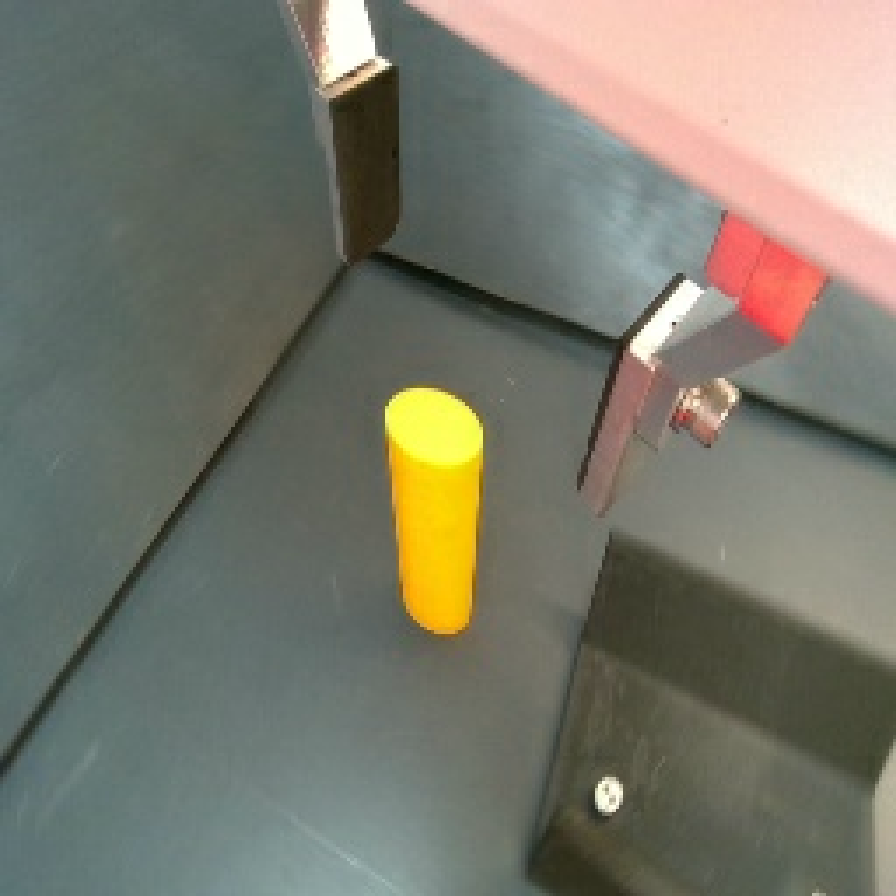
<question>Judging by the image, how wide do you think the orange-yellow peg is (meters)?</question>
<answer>0.030</answer>
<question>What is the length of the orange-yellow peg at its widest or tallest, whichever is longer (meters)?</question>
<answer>0.098</answer>
